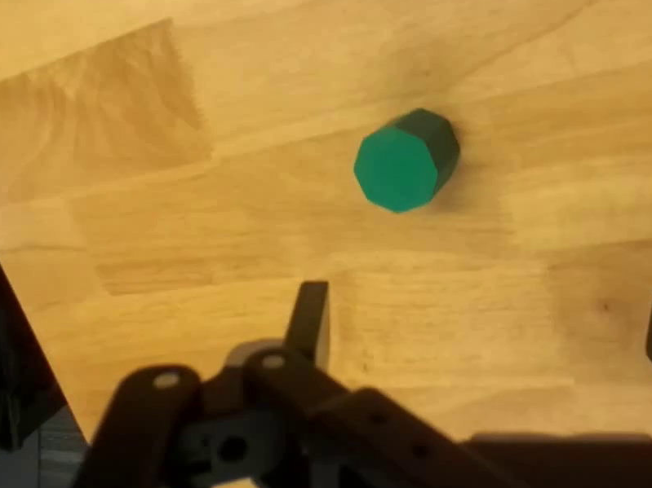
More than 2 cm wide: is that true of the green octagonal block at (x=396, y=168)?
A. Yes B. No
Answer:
A. Yes
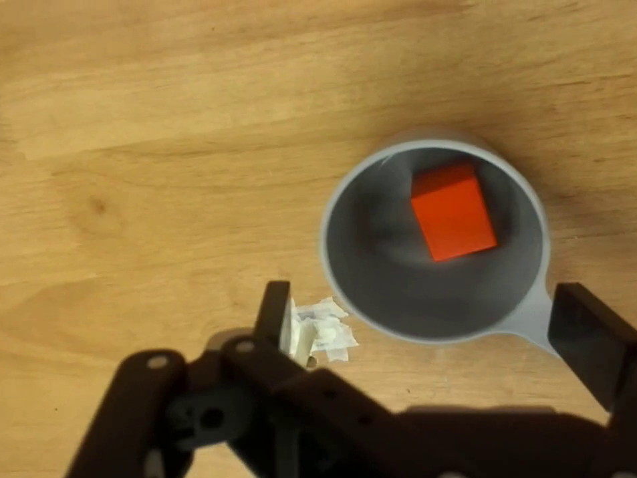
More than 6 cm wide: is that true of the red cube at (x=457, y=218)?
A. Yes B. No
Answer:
B. No
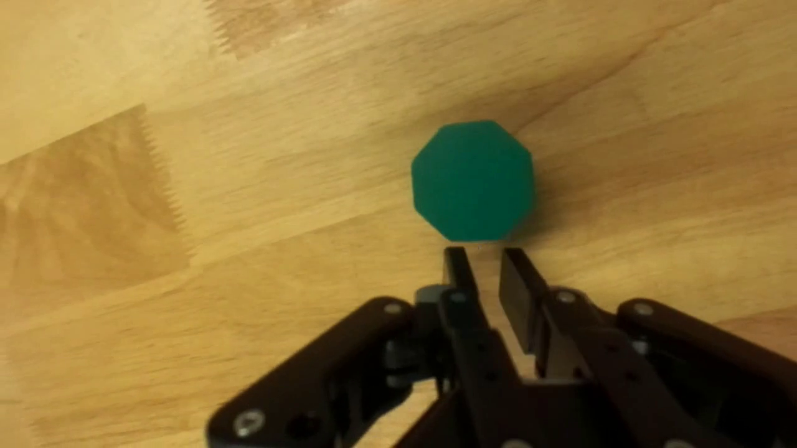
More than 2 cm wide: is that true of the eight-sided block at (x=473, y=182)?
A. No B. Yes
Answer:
B. Yes
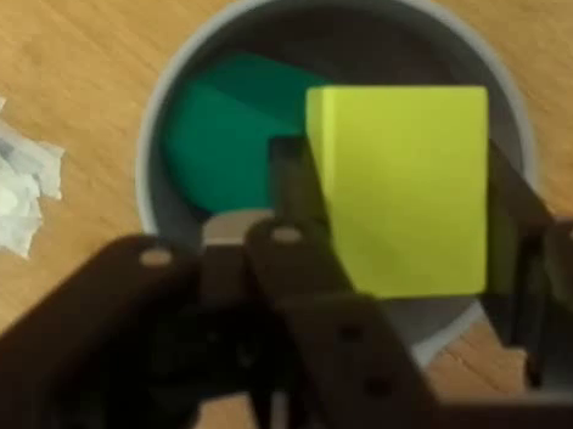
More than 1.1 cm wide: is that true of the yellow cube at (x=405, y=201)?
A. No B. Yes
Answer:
B. Yes
